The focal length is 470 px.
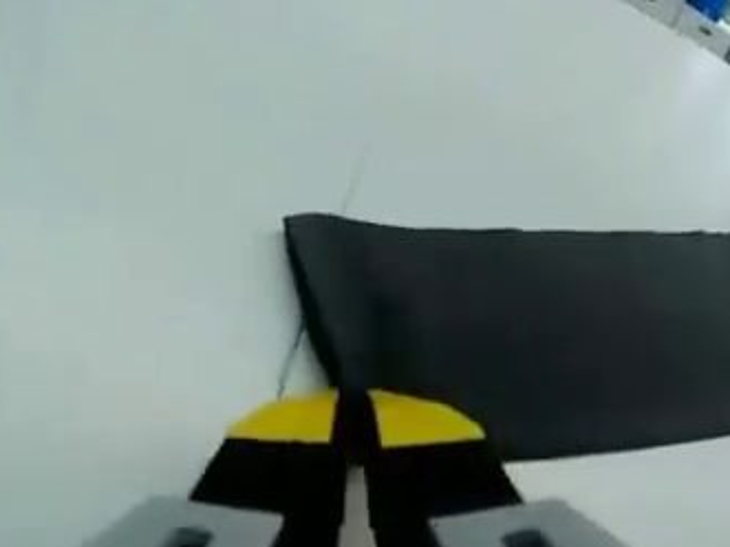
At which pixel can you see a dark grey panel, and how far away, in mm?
(550, 331), 175 mm

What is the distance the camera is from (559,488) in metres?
0.14

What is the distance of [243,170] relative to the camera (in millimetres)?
191

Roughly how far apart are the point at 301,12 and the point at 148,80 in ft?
0.50

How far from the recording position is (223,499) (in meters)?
0.07

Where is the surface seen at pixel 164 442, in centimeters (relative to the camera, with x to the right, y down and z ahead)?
(-5.5, 5.0, 11.8)

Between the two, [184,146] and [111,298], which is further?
[184,146]

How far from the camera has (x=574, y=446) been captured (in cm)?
14.6

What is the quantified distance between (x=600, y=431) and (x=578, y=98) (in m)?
0.28

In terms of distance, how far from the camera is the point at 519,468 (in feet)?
0.45

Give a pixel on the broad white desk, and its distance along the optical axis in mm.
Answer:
[23,164], 160 mm

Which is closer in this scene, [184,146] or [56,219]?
[56,219]

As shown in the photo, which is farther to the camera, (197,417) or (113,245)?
(113,245)

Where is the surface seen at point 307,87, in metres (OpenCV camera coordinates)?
(-0.032, -0.103, 0.244)

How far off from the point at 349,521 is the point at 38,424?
0.09 m

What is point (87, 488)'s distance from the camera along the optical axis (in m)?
0.10

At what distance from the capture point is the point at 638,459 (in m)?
0.15

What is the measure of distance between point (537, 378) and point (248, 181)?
0.452 feet

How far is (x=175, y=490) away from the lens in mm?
111
